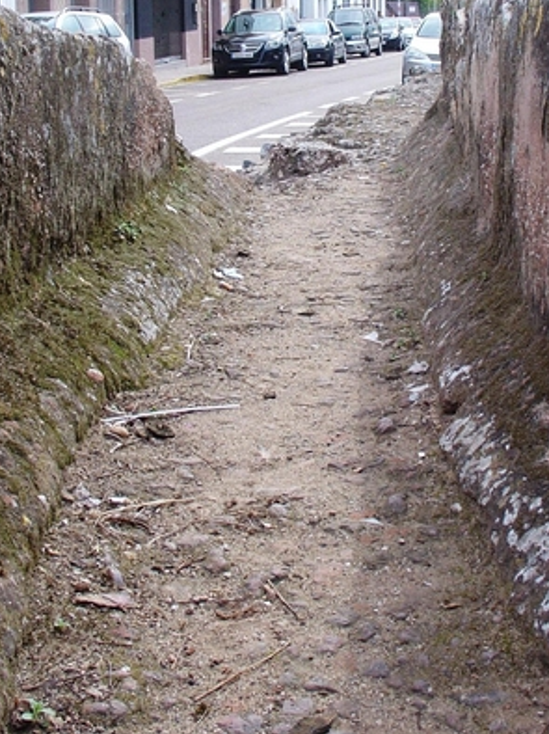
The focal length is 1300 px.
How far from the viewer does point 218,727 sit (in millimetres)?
3005

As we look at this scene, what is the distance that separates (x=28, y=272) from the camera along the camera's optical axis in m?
5.03

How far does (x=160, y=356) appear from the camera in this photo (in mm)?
5626

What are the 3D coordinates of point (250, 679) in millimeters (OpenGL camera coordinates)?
(-58, -759, -3197)

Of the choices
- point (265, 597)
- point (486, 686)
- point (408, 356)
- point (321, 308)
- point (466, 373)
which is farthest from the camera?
point (321, 308)

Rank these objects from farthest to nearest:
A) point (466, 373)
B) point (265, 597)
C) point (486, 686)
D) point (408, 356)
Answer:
point (408, 356)
point (466, 373)
point (265, 597)
point (486, 686)

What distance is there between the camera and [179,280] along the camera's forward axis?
6.61 meters

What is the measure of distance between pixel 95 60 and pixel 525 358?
302 centimetres

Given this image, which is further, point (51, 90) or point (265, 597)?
point (51, 90)

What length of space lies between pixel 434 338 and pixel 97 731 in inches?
113

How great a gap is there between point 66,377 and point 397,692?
6.61ft

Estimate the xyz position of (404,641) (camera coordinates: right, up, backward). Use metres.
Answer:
(0.33, -0.70, -3.31)

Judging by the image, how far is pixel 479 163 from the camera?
640 cm

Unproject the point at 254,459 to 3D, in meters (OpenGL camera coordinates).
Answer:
(-0.07, -0.32, -4.57)

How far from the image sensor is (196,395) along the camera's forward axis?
5222 millimetres

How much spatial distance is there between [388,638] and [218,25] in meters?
40.1

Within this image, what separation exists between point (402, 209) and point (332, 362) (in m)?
3.24

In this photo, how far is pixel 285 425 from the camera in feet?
16.0

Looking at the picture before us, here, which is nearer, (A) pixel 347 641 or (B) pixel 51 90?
(A) pixel 347 641

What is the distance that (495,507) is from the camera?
3.70m

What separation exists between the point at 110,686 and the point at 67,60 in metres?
3.40

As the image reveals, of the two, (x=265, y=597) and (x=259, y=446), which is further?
(x=259, y=446)

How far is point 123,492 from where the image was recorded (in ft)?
14.0
